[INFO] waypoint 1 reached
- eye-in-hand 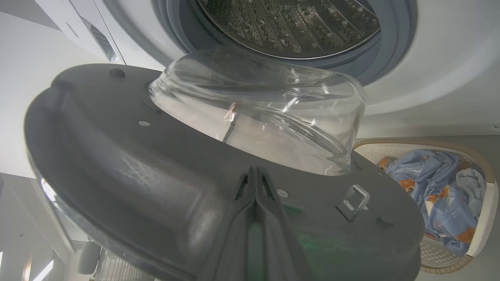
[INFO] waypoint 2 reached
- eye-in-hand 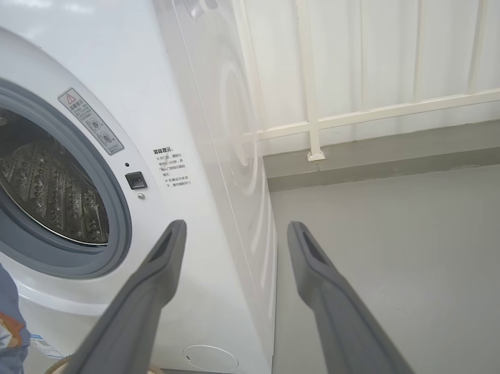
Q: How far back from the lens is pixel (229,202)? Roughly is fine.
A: approx. 32 centimetres
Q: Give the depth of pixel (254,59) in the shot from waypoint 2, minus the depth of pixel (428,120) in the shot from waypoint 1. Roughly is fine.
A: 64 centimetres
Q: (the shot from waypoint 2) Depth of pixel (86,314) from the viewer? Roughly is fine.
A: approx. 43 centimetres
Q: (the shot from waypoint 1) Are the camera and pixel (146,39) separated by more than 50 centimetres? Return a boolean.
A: false
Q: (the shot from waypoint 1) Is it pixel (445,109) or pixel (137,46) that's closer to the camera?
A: pixel (445,109)
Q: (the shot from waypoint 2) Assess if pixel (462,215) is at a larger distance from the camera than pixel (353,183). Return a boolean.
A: false
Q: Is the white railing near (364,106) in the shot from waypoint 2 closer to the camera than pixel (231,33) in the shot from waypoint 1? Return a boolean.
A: false
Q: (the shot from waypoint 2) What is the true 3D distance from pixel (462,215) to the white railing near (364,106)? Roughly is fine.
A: approx. 51 centimetres
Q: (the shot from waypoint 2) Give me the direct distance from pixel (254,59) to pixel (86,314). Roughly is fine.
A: approx. 94 centimetres
